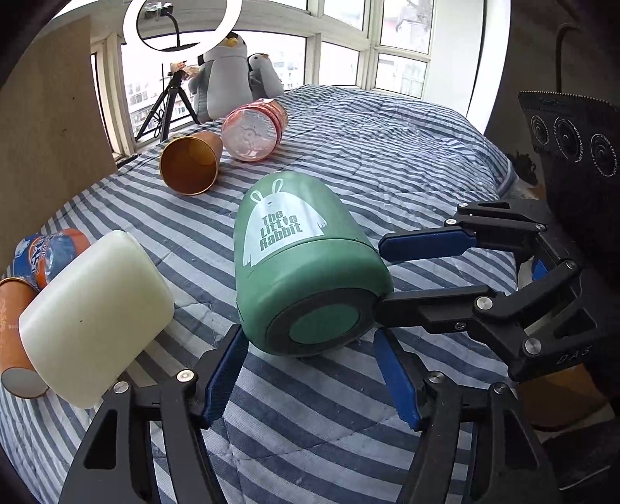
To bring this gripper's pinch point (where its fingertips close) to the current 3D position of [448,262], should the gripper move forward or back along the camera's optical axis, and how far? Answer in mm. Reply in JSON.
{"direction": "forward", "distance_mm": 64}

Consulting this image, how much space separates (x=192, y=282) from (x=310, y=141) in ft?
1.057

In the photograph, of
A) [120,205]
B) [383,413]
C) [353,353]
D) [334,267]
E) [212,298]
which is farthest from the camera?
[120,205]

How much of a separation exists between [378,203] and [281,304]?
198 mm

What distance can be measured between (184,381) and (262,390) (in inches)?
2.40

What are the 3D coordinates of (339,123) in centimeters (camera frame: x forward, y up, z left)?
(47.5, 32.2, -6.3)

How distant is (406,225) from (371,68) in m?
1.788

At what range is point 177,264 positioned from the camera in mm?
178

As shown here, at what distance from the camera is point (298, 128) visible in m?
0.430

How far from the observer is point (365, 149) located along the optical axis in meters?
0.367

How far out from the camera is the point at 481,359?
133 millimetres

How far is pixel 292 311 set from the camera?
0.303 ft

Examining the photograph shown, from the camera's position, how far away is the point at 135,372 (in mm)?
114

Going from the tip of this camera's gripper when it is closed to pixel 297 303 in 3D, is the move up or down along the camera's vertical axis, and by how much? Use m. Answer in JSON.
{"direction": "up", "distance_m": 0.020}

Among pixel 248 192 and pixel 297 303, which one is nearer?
pixel 297 303

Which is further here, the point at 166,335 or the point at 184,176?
the point at 184,176

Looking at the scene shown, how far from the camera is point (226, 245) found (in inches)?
7.68

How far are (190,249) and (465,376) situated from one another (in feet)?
0.785

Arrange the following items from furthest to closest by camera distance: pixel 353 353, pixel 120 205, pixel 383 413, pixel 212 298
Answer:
pixel 120 205
pixel 212 298
pixel 353 353
pixel 383 413

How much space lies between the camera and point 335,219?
10.8 centimetres

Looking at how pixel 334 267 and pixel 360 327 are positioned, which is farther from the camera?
pixel 360 327

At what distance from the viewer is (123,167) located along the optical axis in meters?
0.325

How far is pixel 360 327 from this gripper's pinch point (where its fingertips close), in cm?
2.8

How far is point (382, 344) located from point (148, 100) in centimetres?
72.2

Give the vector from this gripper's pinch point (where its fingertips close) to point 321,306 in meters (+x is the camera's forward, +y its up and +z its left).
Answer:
(-0.035, 0.018, -0.004)

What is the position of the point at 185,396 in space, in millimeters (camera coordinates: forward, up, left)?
(62, -43, 42)

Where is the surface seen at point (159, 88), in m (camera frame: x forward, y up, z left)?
(0.401, 0.465, 0.401)
